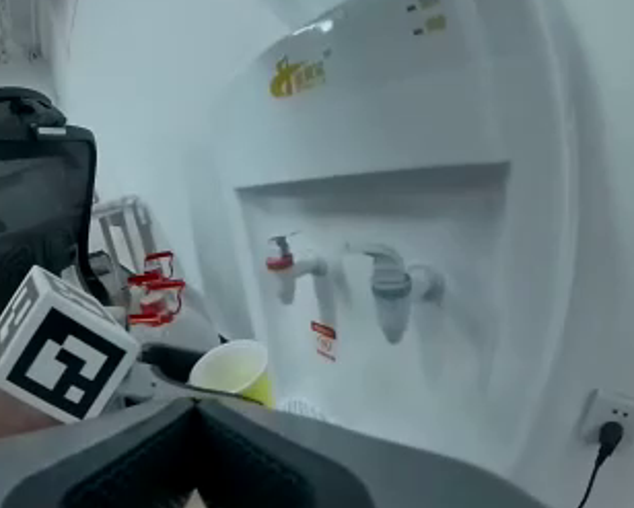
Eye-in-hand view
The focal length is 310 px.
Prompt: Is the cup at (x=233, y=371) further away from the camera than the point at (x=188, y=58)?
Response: No

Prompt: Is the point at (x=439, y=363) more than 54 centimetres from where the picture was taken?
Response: No

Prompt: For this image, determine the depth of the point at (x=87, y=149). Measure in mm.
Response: 638 millimetres

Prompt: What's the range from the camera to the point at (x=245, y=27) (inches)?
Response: 21.5 inches

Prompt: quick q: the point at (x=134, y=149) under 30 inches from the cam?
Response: No

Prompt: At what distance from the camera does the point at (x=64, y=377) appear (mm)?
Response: 120 millimetres

